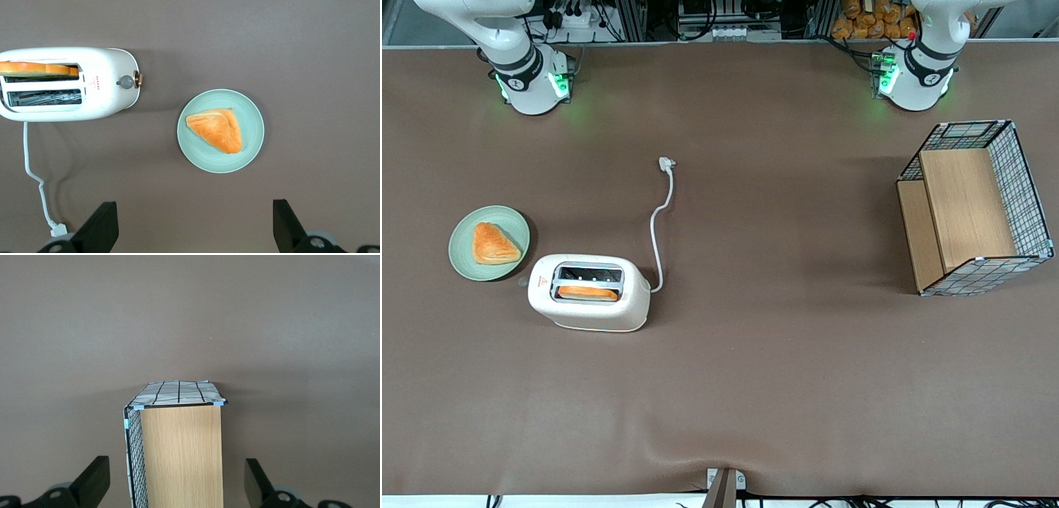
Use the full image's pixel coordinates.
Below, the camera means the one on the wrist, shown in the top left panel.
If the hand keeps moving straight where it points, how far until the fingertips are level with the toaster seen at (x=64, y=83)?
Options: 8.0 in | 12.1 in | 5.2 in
12.1 in
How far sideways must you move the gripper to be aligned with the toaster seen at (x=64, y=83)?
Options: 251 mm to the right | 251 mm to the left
251 mm to the left
